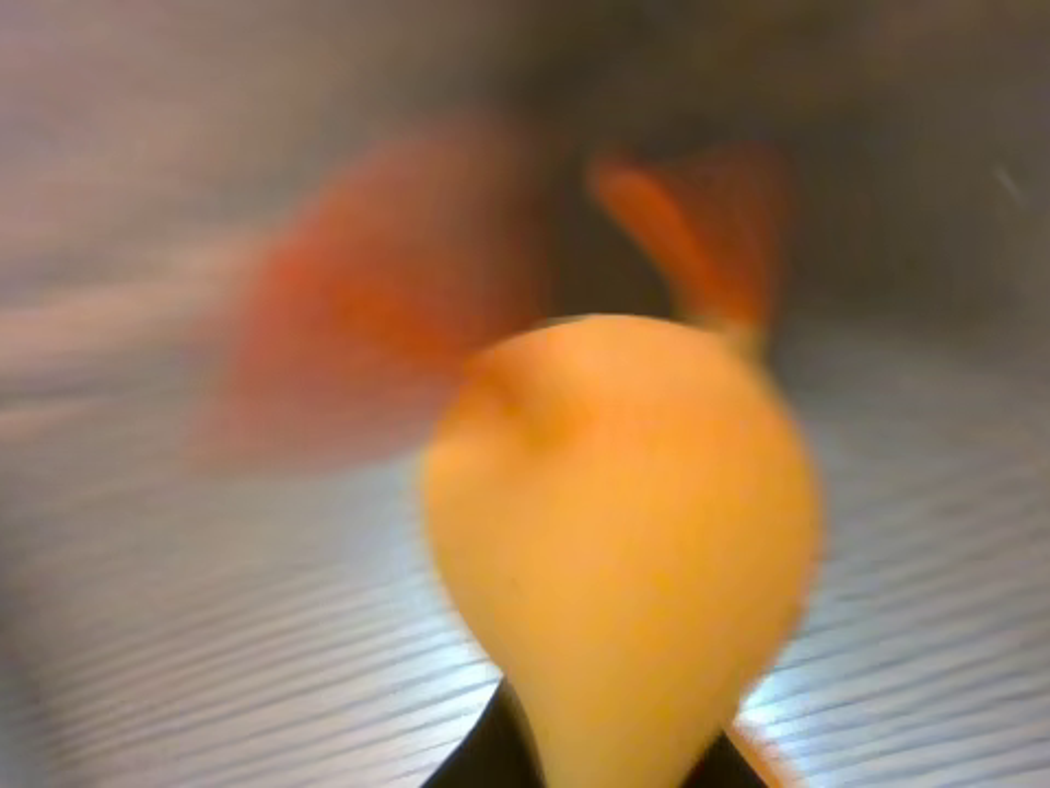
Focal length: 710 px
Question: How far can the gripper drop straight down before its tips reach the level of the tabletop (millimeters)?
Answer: The tips are 56 mm up.

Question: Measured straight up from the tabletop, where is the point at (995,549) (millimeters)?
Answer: It's 0 mm up.

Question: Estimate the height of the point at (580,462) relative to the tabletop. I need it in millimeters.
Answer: It's 18 mm up.

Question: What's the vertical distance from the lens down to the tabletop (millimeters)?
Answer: The camera is at 140 mm.

